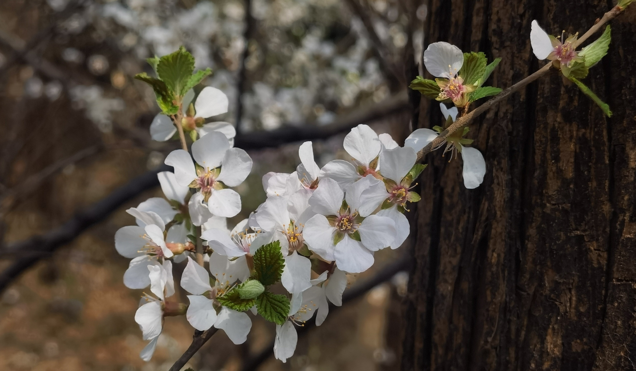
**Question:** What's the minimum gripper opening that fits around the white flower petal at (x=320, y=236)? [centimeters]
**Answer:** 0.8 centimeters

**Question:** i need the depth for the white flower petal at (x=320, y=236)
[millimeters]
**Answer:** 119 millimeters

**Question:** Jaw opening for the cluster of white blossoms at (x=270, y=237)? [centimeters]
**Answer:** 7.8 centimeters

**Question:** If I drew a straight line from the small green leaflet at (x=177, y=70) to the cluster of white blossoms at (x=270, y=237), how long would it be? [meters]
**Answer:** 0.057 meters

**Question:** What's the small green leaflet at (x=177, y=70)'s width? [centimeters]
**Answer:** 1.0 centimeters

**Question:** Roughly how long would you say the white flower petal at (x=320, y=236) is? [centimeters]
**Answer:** 1.1 centimeters

